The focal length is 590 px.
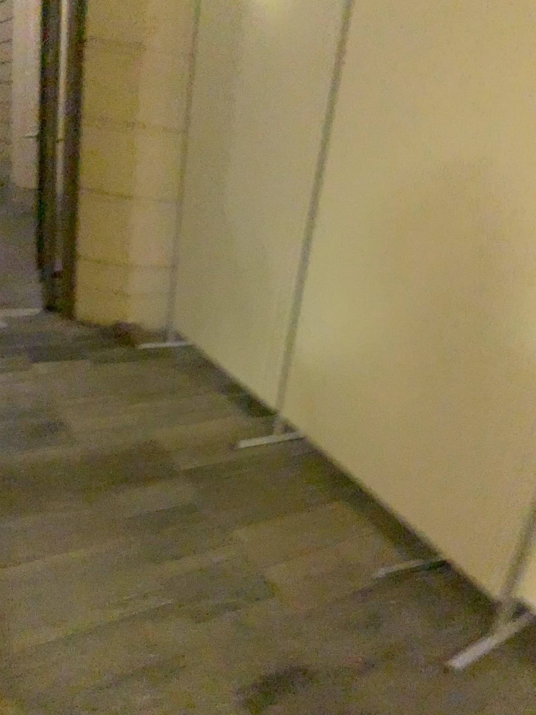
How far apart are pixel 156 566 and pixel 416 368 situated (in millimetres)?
1023

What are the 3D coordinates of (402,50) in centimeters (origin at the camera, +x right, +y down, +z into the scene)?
(43, -95, 189)

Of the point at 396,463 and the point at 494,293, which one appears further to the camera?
the point at 396,463

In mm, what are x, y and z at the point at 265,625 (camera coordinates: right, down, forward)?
(-5, 768, 1649)

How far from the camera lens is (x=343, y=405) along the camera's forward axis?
226 cm

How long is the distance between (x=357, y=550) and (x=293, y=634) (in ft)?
1.52

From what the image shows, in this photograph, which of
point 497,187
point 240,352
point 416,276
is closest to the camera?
point 497,187

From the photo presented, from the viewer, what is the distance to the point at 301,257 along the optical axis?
2441 millimetres

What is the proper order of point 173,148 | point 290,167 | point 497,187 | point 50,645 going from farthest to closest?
point 173,148
point 290,167
point 497,187
point 50,645

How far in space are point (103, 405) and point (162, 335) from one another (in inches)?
41.2

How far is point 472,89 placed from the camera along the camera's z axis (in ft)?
5.50

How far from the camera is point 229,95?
284 centimetres

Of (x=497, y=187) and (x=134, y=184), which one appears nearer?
(x=497, y=187)

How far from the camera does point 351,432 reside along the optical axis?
222 cm

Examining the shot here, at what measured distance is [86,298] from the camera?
3768 mm

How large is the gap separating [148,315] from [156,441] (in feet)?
4.89

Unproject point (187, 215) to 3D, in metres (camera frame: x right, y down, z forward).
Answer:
(-0.45, -0.76, 3.34)

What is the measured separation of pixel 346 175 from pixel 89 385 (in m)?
1.61

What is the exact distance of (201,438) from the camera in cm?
260

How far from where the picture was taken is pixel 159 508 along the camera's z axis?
2082mm

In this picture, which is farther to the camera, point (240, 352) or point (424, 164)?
point (240, 352)

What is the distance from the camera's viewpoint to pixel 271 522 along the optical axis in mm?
2104

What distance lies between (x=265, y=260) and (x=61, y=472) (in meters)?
1.23
